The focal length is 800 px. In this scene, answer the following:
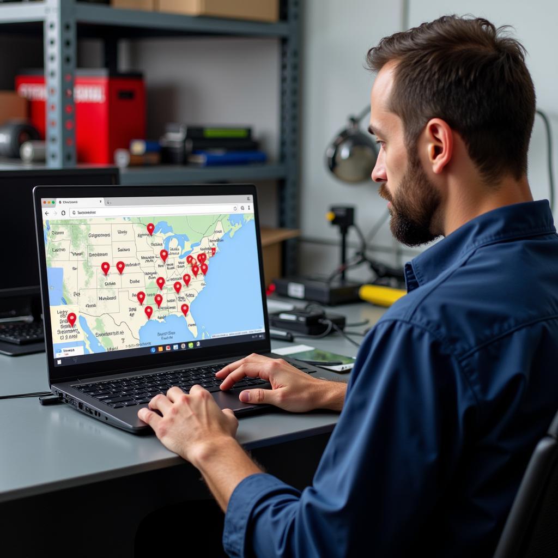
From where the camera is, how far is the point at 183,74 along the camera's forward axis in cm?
280

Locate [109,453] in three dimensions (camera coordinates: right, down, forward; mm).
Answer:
(-214, 221, 1007)

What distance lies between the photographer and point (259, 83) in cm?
258

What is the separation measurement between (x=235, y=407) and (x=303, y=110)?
153cm

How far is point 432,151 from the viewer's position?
927mm

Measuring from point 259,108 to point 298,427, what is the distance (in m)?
1.66

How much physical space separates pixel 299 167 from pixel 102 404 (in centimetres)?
156

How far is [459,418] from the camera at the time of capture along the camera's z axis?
30.2 inches

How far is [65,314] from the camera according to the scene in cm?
121

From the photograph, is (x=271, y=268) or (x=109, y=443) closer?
(x=109, y=443)

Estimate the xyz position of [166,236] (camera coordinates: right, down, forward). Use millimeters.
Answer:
(-187, -70, 1324)

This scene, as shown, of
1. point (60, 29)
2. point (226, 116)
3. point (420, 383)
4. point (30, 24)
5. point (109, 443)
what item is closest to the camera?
point (420, 383)

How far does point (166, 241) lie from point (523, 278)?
25.8 inches

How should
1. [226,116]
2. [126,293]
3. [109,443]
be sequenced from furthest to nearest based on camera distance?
[226,116]
[126,293]
[109,443]

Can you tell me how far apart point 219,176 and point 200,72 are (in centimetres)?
60

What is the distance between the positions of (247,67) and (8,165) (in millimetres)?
839

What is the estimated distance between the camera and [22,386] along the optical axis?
1.30 m

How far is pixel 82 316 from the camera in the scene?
1227 millimetres

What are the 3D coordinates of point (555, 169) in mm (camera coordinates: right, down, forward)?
(670, -265, 1930)

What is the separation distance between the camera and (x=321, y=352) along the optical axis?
4.99 feet

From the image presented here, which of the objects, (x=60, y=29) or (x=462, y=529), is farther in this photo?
(x=60, y=29)

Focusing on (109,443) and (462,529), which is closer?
(462,529)

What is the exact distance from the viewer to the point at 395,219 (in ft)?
3.38
